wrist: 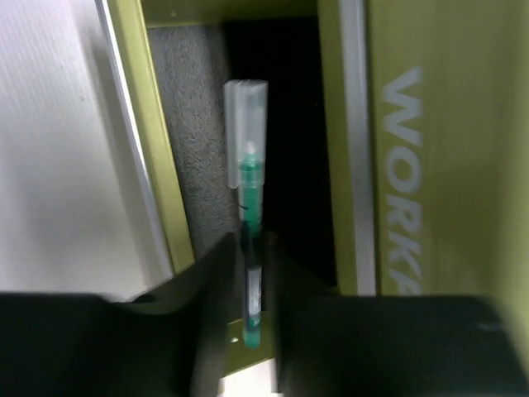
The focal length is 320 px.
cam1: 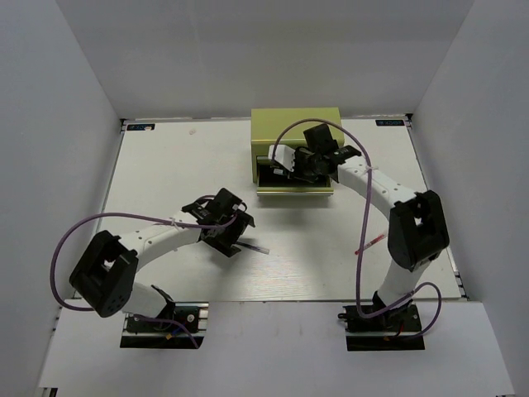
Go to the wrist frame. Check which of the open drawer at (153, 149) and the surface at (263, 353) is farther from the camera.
surface at (263, 353)
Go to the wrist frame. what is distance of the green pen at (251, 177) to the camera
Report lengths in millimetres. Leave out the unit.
136
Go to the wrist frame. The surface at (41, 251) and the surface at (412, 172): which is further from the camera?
surface at (41, 251)
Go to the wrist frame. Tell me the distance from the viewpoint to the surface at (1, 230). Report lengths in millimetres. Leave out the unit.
210
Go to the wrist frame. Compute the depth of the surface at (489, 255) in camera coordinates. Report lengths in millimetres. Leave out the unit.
99
